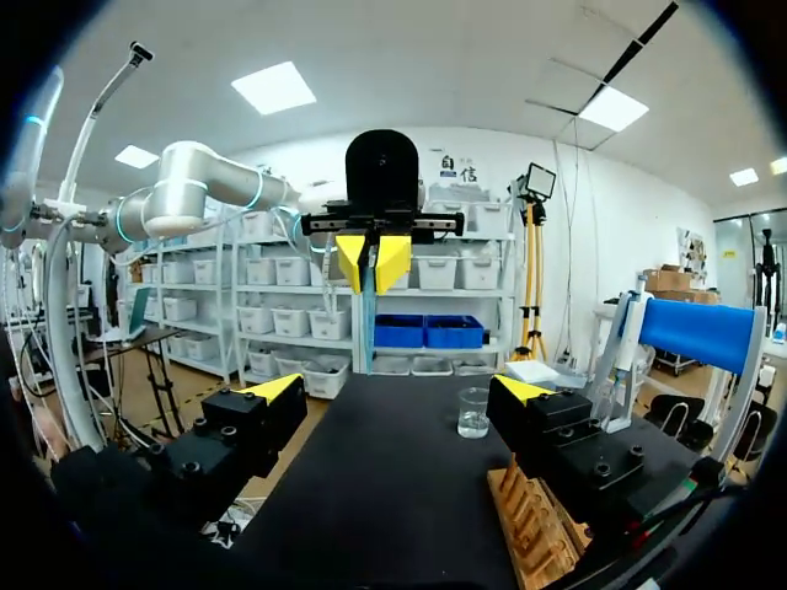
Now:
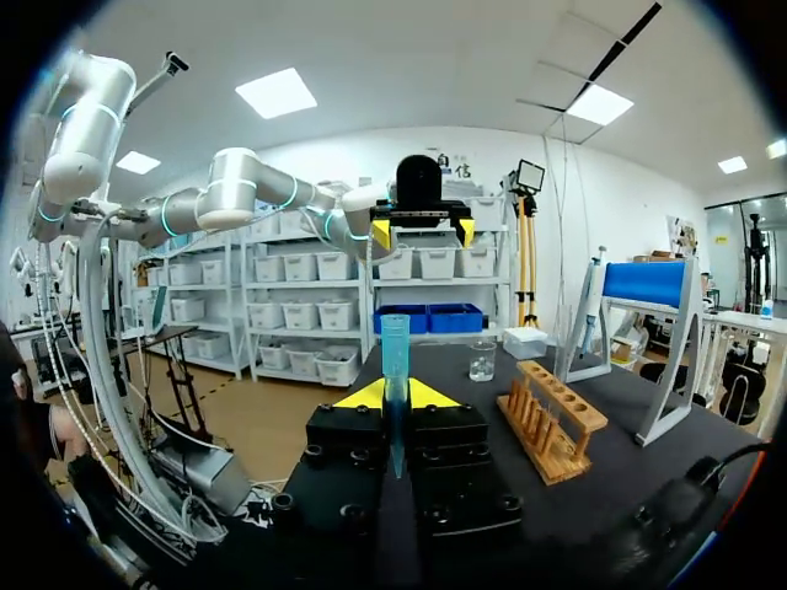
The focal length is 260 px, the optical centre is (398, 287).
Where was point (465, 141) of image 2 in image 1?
[472, 144]
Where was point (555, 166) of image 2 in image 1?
[565, 172]
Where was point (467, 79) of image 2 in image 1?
[475, 76]
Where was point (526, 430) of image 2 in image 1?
[519, 533]
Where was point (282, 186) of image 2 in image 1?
[244, 185]
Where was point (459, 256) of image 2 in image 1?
[460, 266]
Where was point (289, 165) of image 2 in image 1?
[286, 163]
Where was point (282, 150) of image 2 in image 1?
[282, 147]
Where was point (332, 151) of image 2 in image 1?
[332, 150]
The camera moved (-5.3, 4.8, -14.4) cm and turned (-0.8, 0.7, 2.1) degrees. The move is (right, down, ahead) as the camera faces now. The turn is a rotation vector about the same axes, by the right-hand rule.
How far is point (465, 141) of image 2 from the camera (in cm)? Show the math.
Match in image 1: (472, 144)
Lens distortion: too large to triangulate
Depth ≈ 243.5 cm
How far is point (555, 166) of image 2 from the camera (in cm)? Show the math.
Match in image 1: (565, 172)
Lens distortion: too large to triangulate
Depth ≈ 238.0 cm
